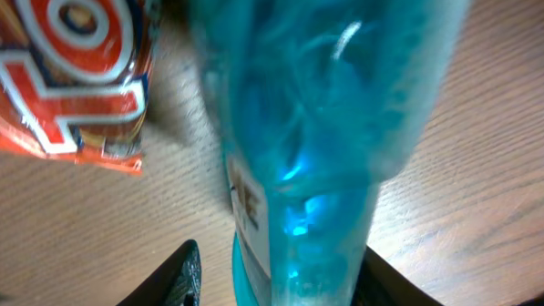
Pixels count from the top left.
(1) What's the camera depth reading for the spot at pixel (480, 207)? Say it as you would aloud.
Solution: eighteen centimetres
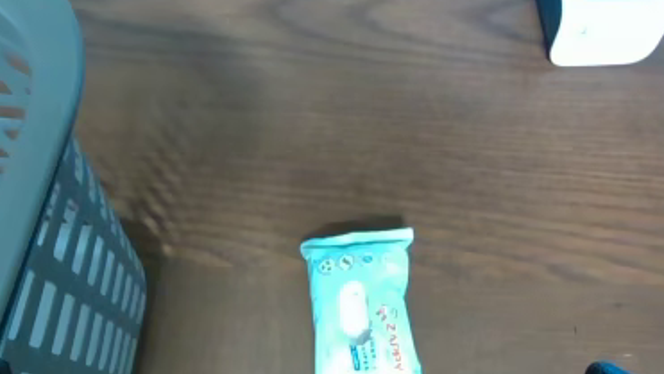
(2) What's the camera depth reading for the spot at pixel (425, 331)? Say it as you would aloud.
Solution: forty-four centimetres
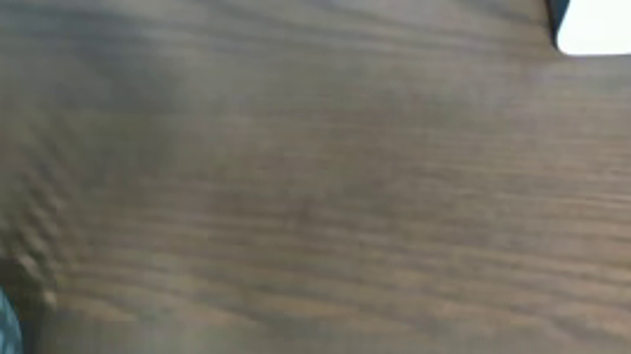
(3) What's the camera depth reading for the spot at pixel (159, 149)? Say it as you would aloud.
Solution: fifty centimetres
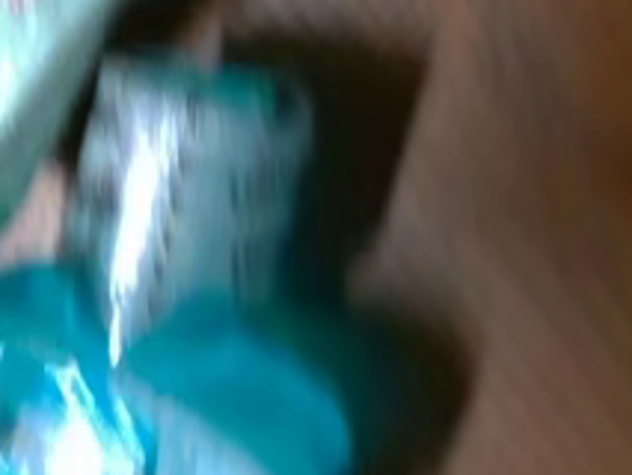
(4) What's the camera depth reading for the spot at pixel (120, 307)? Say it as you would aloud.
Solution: fourteen centimetres
